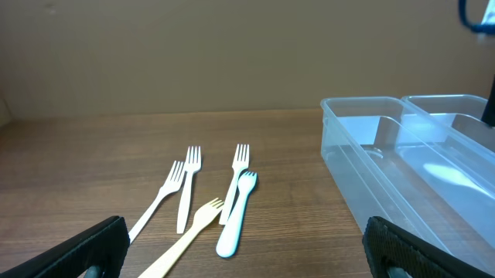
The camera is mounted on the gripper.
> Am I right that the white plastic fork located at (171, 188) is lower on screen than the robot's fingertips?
no
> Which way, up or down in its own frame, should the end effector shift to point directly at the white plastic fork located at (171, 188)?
down
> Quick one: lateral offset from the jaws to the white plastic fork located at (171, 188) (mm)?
left by 115
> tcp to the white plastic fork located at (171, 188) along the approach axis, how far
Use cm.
23.5
